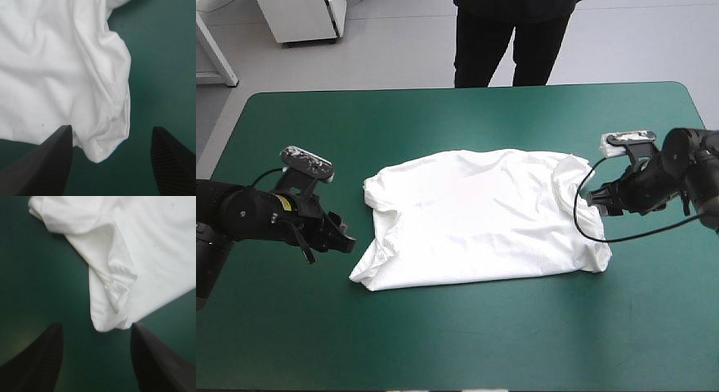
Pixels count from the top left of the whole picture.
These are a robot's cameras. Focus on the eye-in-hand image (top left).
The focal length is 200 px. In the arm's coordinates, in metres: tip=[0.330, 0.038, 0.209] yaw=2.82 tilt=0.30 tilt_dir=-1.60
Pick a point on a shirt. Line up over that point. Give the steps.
Shirt: at (101, 150)
Going straight down, the gripper lands at: (119, 107)
Error right in the image ≈ -0.019 m
Error up in the image ≈ -0.053 m
Image right, in the arm's axes = (cos(yaw), sin(yaw)) = (cos(2.82), sin(2.82)) = (-0.949, 0.316)
Image up, in the arm's axes = (-sin(yaw), cos(yaw)) = (-0.316, -0.949)
Move = error right · image right + error up · image up = -0.019 · (-0.949, 0.316) + (-0.053) · (-0.316, -0.949) = (0.035, 0.044) m
Goal = tip + move = (0.330, 0.038) + (0.035, 0.044) = (0.365, 0.082) m
Distance to move = √(0.035² + 0.044²) = 0.056 m
Already lined up (within 0.02 m)? 0.056 ≥ 0.02, so no
